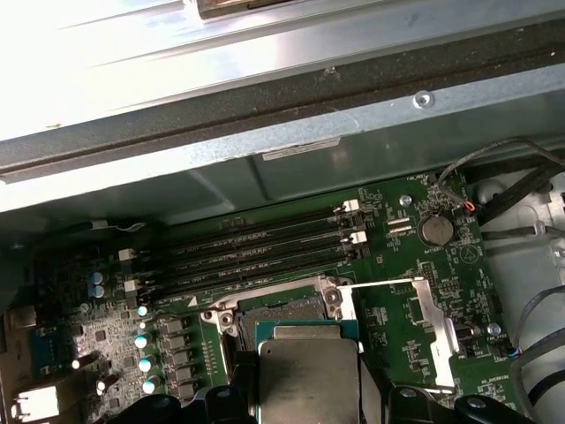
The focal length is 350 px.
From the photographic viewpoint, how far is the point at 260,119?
9.1 cm

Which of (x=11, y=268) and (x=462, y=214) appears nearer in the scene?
(x=11, y=268)

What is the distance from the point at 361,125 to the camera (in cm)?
9.0

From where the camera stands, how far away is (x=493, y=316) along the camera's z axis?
0.745 feet

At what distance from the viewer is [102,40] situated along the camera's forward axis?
0.276 m

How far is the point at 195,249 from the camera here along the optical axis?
23.7 centimetres

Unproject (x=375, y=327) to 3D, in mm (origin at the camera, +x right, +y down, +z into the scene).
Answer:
(61, 73, 229)

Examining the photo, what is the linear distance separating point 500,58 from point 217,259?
0.191 meters

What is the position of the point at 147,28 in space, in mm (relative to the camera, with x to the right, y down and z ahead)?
(-108, -150, 276)

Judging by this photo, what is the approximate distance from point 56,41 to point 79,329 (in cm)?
22.6

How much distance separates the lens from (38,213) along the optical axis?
156 millimetres

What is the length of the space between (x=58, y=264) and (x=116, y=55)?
0.167 meters

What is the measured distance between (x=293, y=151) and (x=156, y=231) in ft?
0.475

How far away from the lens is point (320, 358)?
143 mm

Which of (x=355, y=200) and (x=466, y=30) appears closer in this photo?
(x=355, y=200)

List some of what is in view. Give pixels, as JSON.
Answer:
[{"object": "thin wire lever", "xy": [388, 283]}]

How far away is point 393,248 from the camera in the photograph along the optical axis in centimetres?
23.4

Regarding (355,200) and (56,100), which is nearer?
(355,200)
